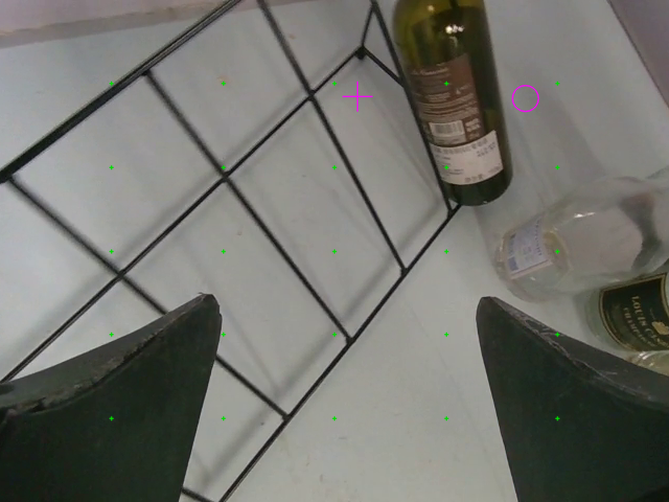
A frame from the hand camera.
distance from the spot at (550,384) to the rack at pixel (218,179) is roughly 405 millimetres
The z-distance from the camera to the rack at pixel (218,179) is 451 millimetres.
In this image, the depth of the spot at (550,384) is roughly 93 millimetres.
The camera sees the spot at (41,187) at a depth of 421 millimetres.
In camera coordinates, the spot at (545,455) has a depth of 96 millimetres.
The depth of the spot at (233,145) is 463 millimetres.
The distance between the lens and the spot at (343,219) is 461 millimetres.
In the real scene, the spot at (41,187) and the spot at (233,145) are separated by 179 millimetres, point to point.
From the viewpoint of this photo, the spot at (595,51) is 584 millimetres away.
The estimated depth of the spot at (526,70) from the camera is 555 millimetres.
